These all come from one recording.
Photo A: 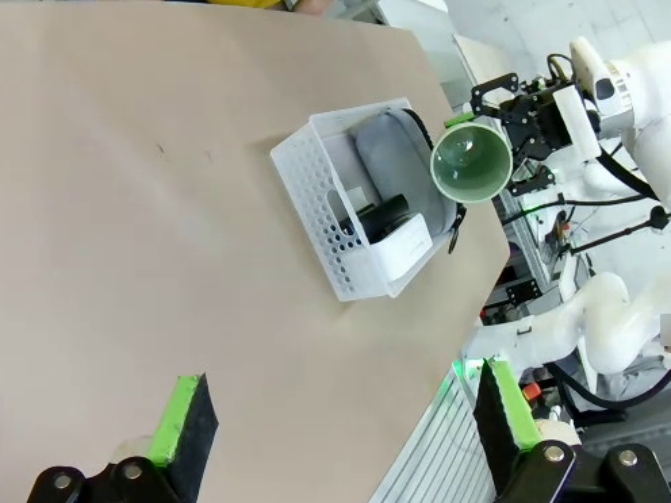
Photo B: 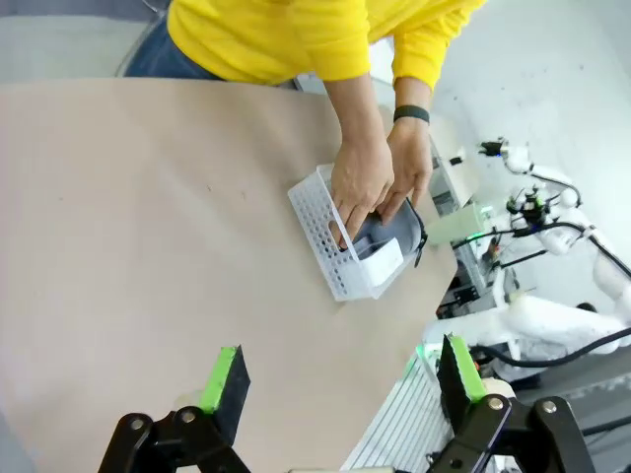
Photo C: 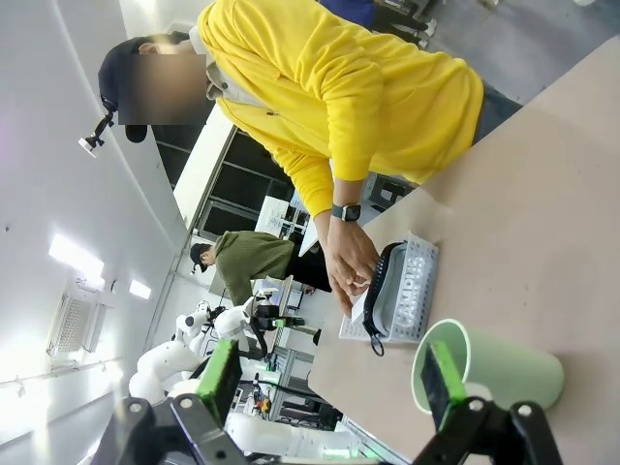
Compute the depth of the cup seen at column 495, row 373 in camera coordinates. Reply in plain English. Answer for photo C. Somewhere near 246mm.
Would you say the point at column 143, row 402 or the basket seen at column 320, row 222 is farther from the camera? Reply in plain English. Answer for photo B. The farther one is the basket seen at column 320, row 222.
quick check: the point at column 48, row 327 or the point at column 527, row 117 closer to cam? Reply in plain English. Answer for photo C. The point at column 527, row 117, it seems.
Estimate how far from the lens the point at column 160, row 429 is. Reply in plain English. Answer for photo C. Maybe 89mm.
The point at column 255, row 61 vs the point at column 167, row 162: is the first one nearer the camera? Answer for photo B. no
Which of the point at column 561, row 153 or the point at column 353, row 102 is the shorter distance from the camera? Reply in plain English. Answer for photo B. Should be the point at column 353, row 102.
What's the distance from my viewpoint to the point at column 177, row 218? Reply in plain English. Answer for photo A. The camera is 419mm from the point at column 177, row 218.
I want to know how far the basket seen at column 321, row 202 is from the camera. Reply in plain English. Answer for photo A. Depth: 528mm.
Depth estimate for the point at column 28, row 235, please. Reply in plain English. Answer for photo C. Its depth is about 2438mm.
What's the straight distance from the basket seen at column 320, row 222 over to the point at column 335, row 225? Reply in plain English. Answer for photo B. 30mm or so.
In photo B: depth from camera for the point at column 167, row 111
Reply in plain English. Depth: 405mm.
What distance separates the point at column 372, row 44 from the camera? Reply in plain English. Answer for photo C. Its depth is about 641mm.
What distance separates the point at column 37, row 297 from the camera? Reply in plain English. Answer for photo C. Depth: 2709mm.
